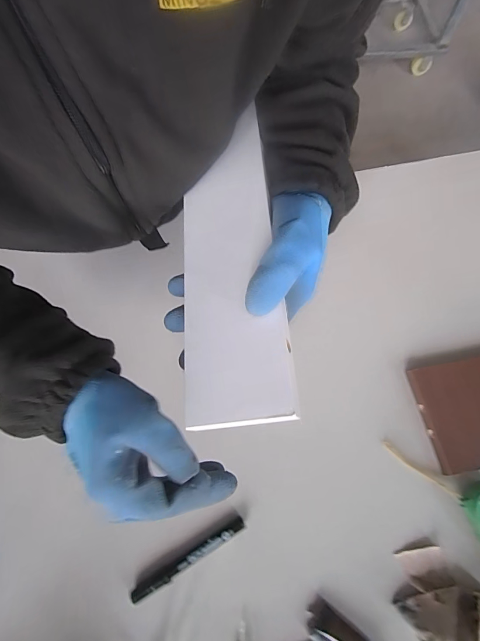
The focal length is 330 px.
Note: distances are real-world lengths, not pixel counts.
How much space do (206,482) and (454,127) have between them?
2.142 m

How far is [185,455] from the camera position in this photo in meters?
0.241

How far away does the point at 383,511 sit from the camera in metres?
0.403

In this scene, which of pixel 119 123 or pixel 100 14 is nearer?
pixel 100 14

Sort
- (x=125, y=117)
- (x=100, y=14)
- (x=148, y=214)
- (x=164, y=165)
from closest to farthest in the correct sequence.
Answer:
(x=100, y=14) → (x=125, y=117) → (x=164, y=165) → (x=148, y=214)

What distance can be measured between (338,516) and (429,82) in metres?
2.167

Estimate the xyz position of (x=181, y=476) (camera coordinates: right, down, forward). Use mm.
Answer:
(-42, 112, 238)

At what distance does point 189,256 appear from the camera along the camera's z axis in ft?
0.962

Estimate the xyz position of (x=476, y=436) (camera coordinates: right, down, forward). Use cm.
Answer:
(29.3, 14.3, 41.0)

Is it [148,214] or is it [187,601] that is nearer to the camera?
[148,214]

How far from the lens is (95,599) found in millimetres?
377

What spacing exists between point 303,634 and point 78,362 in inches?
14.97

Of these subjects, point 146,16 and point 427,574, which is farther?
point 427,574

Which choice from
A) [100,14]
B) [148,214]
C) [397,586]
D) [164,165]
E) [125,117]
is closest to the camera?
[100,14]

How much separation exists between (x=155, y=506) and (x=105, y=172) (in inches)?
9.09

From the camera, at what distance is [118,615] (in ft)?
1.207

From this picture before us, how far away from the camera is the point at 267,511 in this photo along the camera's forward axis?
1.328 ft

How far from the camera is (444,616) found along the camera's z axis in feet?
1.134

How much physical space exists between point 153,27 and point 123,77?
0.102 ft

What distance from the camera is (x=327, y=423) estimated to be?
44.9cm

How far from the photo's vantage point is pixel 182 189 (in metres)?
0.302

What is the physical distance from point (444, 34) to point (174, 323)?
2.102 m

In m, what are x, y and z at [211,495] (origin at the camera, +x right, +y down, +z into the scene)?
(-0.022, 0.134, 0.255)
